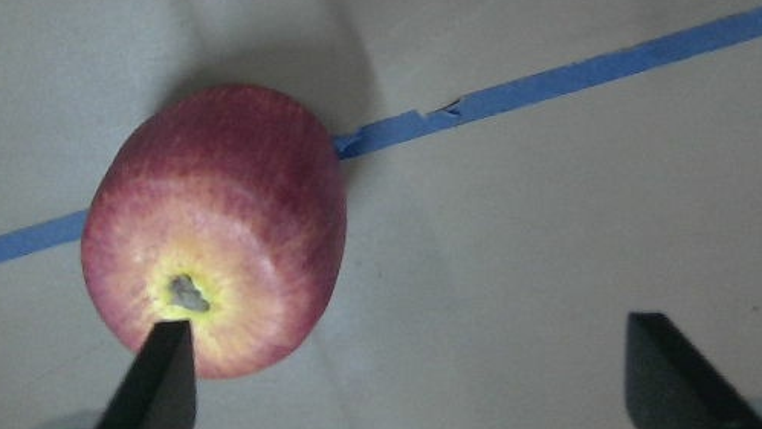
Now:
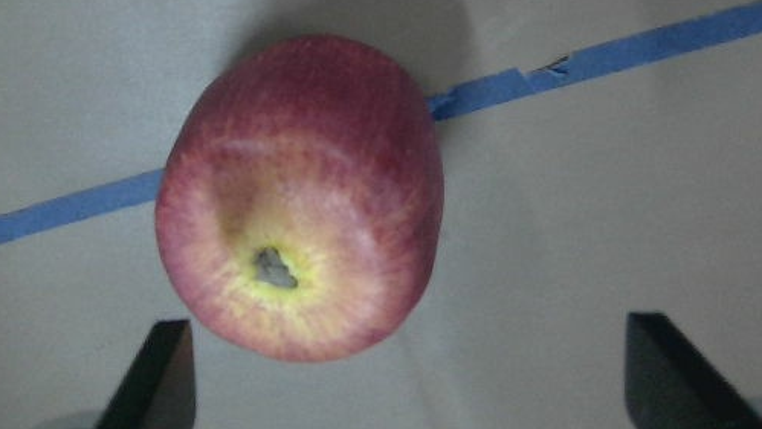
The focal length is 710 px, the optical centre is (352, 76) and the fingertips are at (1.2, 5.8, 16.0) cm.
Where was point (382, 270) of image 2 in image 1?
[281, 292]
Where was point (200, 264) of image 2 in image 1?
[121, 291]
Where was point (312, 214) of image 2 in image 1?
[218, 244]
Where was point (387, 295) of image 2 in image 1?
[286, 314]
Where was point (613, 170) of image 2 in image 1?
[507, 199]
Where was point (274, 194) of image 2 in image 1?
[184, 227]
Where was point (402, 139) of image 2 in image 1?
[300, 176]
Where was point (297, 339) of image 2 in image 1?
[209, 357]
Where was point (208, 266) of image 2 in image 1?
[128, 292]
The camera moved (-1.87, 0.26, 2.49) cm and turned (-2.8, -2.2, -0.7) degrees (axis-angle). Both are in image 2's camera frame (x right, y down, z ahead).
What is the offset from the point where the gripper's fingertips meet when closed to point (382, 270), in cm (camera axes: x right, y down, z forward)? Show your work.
Match in image 1: (281, 292)
Lens distortion: small
Without the rotation = (281, 292) rotated by (2.8, 2.2, 0.7) degrees = (307, 253)
Disparity in x = 307 − 382 = -75 px
Pixels from centre = 307 − 352 = -45 px
Depth = (focal length × move right − pixels from centre × move ahead) / disparity = (710 × (-1.87) − (-45) × 2.49) / (-75) = (-1327.7 − (-112.05)) / (-75) = -1215.65 / (-75) = 16.2 cm
Right of the camera = (x − centre x) × depth / focal length = (382 − 352) × 16.2 / 710 = 0.7 cm
Down from the camera = (y − centre y) × depth / focal length = (270 − 76) × 16.2 / 710 = 4.4 cm
Offset = (right, down, depth) − fingertips = (0.7, 4.4, 16.2) − (1.2, 5.8, 16.0) = (-0.5, -1.4, 0.2) cm
Would the fingertips close on that exact spot? maybe
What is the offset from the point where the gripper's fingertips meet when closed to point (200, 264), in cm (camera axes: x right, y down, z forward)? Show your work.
Match in image 1: (121, 291)
Lens distortion: small
Without the rotation = (121, 291) rotated by (2.8, 2.2, 0.7) degrees = (151, 249)
Disparity in x = 151 − 200 = -49 px
Pixels from centre = 151 − 352 = -201 px
Depth = (focal length × move right − pixels from centre × move ahead) / disparity = (710 × (-1.87) − (-201) × 2.49) / (-49) = (-1327.7 − (-500.49)) / (-49) = -827.21 / (-49) = 16.9 cm
Right of the camera = (x − centre x) × depth / focal length = (200 − 352) × 16.9 / 710 = -3.6 cm
Down from the camera = (y − centre y) × depth / focal length = (264 − 76) × 16.9 / 710 = 4.5 cm
Offset = (right, down, depth) − fingertips = (-3.6, 4.5, 16.9) − (1.2, 5.8, 16.0) = (-4.8, -1.3, 0.9) cm
Would the fingertips close on that exact spot? maybe
